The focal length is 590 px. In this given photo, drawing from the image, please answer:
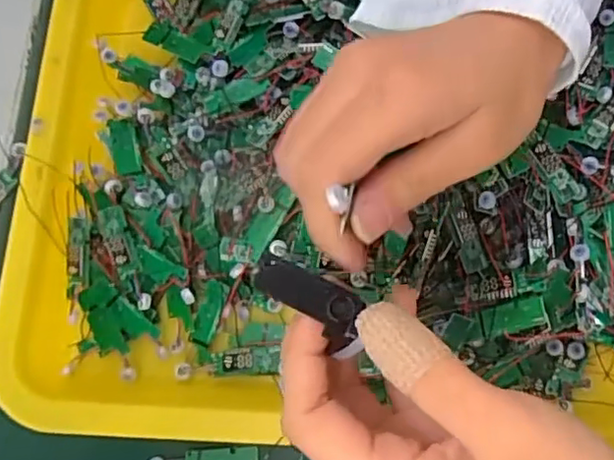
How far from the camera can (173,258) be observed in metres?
0.312

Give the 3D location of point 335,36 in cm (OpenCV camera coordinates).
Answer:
(1.5, -9.9, 30.3)

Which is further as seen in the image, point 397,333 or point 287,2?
point 287,2

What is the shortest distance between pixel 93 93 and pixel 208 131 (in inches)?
2.73

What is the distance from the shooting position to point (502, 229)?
0.953ft

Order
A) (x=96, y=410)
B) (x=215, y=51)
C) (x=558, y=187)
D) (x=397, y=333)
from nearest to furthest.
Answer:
(x=397, y=333)
(x=558, y=187)
(x=96, y=410)
(x=215, y=51)

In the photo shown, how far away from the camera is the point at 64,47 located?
1.093 ft

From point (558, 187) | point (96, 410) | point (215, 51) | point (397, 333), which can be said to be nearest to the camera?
point (397, 333)

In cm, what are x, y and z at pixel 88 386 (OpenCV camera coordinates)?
(-10.2, 7.5, 30.9)

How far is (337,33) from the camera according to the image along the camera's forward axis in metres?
0.301

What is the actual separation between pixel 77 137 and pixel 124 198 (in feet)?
0.136

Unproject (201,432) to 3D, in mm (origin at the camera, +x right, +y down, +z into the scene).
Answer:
(-46, 91, 282)

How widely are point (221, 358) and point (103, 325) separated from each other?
64 mm

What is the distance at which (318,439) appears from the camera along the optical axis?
0.590 feet

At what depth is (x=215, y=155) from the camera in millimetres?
318

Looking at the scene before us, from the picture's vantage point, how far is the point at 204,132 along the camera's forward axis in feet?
1.041

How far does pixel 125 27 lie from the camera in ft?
1.131

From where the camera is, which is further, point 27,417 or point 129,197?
point 129,197

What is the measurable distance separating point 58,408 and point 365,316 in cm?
17.8

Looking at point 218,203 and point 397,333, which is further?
point 218,203

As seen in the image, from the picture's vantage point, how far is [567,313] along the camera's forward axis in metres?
0.248

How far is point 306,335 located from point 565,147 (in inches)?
6.07

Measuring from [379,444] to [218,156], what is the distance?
0.604ft
